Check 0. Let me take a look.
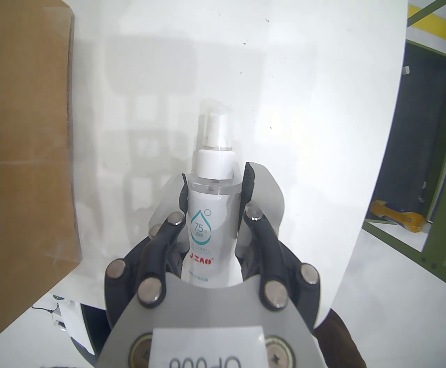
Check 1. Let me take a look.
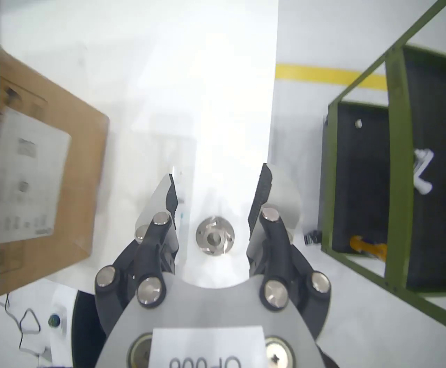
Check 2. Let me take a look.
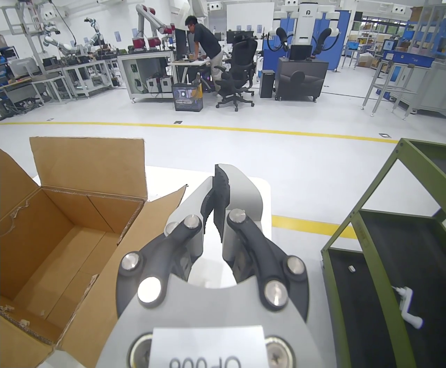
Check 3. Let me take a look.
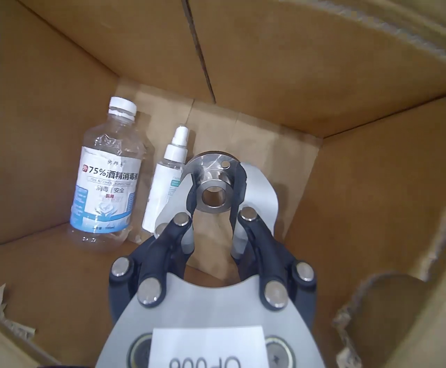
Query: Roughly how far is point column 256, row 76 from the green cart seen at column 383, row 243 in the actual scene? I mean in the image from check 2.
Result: 4252mm or so.
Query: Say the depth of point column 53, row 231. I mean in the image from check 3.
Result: The camera is 197mm from point column 53, row 231.
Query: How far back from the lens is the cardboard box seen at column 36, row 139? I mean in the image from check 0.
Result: It's 115mm away.
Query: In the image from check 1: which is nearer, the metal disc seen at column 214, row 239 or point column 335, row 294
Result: The metal disc seen at column 214, row 239.
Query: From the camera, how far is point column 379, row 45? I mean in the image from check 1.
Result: I'd say 823mm.
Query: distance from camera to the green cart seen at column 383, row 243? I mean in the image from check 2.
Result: Somewhere near 575mm.
